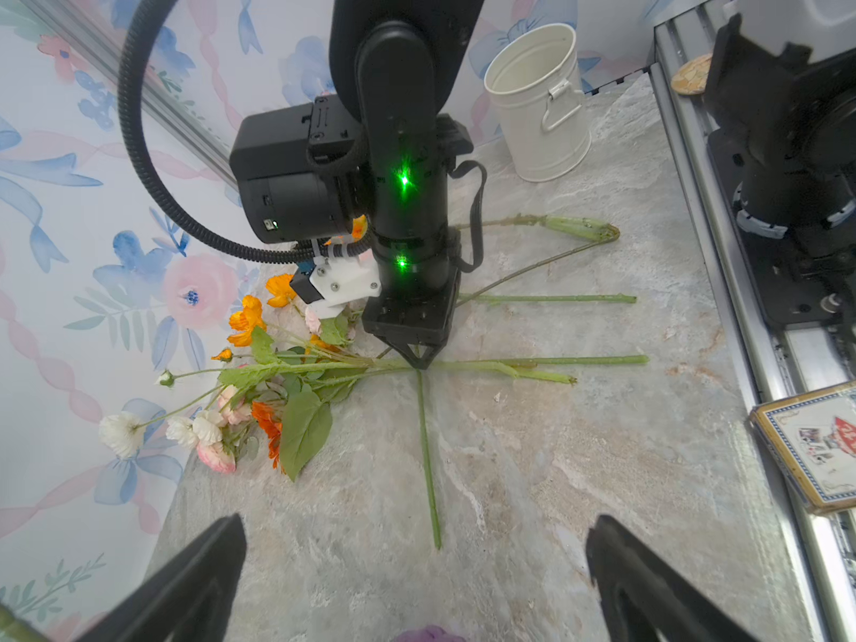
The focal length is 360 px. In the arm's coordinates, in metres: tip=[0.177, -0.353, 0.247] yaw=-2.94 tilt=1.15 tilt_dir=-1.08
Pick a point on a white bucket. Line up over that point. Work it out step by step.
White bucket: pixel (532, 101)
Going straight down, the gripper lands at: (587, 570)
Error right in the picture ≈ 0.066 m, ignoring height (the point only appears left of the landing spot because of the viewpoint)
Error up in the picture ≈ 0.372 m
Picture right, in the arm's axes = (cos(yaw), sin(yaw)) = (cos(-2.94), sin(-2.94)) = (-0.980, -0.200)
Picture up, in the arm's axes = (-sin(yaw), cos(yaw)) = (0.200, -0.980)
Move = error right · picture right + error up · picture up = 0.066 · (-0.980, -0.200) + 0.372 · (0.200, -0.980) = (0.010, -0.378) m
New position = tip + move = (0.177, -0.353) + (0.010, -0.378) = (0.187, -0.731) m
Distance to move = √(0.010² + (-0.378)²) = 0.378 m
Lined up to begin with (within 0.02 m)? 0.378 ≥ 0.02, so no
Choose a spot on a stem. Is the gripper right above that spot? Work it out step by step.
Stem: pixel (435, 522)
Going straight down, the gripper lands at: (587, 570)
Error right in the picture ≈ -0.121 m
Error up in the picture ≈ 0.038 m
Picture right, in the arm's axes = (cos(yaw), sin(yaw)) = (cos(-2.94), sin(-2.94)) = (-0.980, -0.200)
Picture up, in the arm's axes = (-sin(yaw), cos(yaw)) = (0.200, -0.980)
Move = error right · picture right + error up · picture up = -0.121 · (-0.980, -0.200) + 0.038 · (0.200, -0.980) = (0.126, -0.013) m
New position = tip + move = (0.177, -0.353) + (0.126, -0.013) = (0.303, -0.366) m
Distance to move = √(0.126² + (-0.013)²) = 0.127 m
Lined up (within 0.02 m)? 0.127 ≥ 0.02, so no
